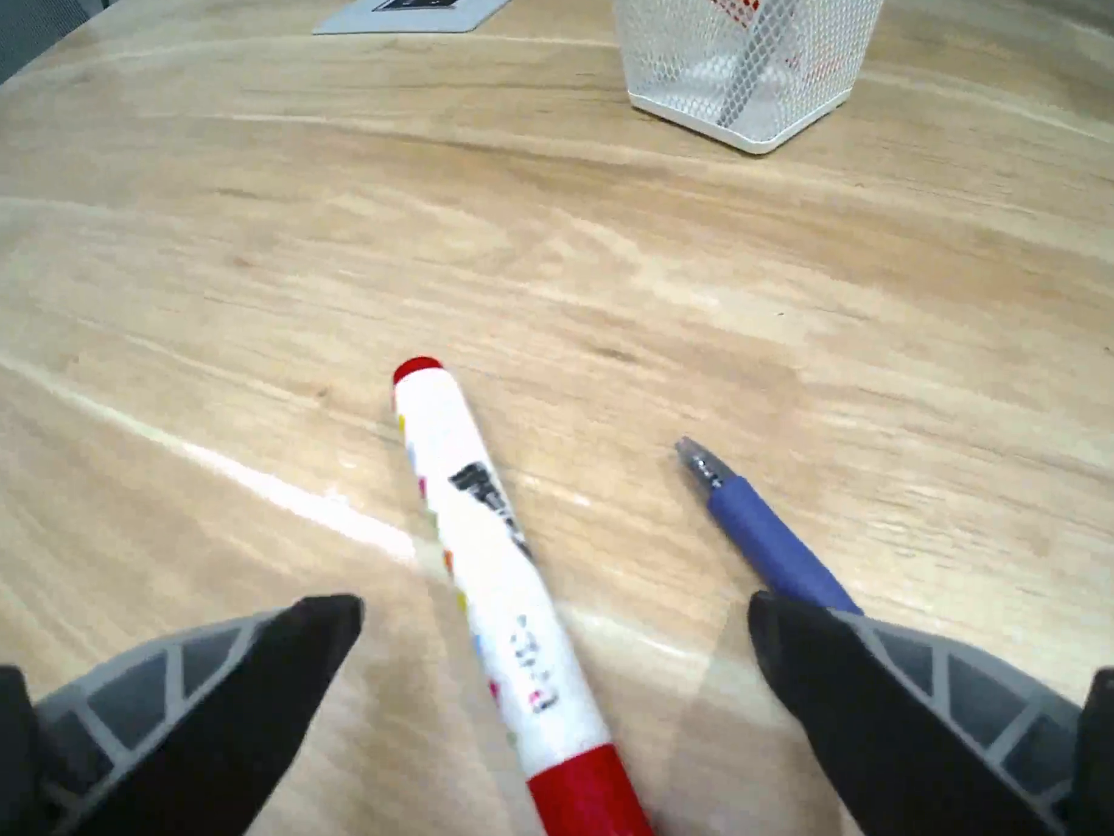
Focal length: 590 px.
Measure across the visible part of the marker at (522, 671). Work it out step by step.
Real size: about 1.7 cm
Opposite edges: (488, 687), (572, 650)
Size in pixels = sqrt((572 - 488)^2 + (687 - 650)^2) = 92 px
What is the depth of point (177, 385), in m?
0.179
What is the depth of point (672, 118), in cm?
22.4
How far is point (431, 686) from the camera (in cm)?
12.2
